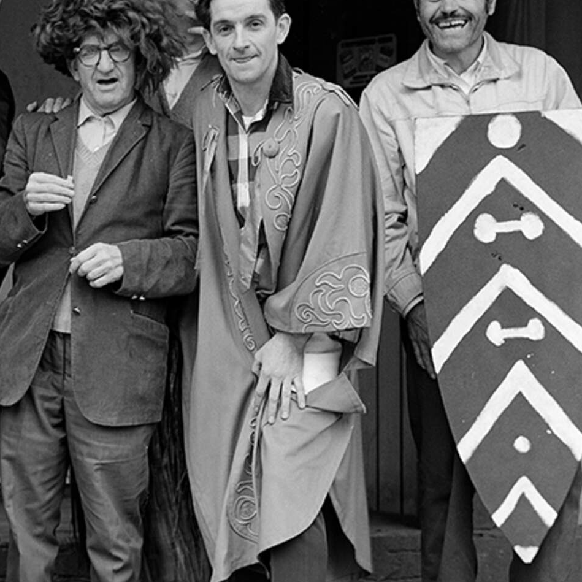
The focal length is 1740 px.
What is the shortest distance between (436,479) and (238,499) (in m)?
0.63

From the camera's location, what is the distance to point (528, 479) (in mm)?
4551

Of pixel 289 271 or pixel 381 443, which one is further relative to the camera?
pixel 381 443

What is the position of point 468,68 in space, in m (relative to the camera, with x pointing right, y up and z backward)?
(0.48, 0.61, -4.79)

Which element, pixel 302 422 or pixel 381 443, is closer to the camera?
pixel 302 422

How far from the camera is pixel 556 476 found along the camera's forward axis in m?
4.57

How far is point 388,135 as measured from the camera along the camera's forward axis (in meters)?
4.77

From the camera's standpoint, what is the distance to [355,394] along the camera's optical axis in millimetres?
4352

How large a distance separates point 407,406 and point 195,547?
1.28 m

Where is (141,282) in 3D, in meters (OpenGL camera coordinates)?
(-0.37, 0.02, -4.35)

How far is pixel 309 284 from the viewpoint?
4267mm

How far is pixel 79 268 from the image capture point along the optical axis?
4.30 metres

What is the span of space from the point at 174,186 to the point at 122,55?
0.37 meters

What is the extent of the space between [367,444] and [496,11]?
148 centimetres

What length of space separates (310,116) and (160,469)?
103cm

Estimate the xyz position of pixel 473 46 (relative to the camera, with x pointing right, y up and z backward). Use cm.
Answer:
(49, 66, -477)

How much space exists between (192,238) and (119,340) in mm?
331

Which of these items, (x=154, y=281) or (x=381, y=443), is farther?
(x=381, y=443)

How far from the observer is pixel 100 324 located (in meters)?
4.38

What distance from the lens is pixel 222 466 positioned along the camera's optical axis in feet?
14.5

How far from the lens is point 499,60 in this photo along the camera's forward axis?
4.81 meters
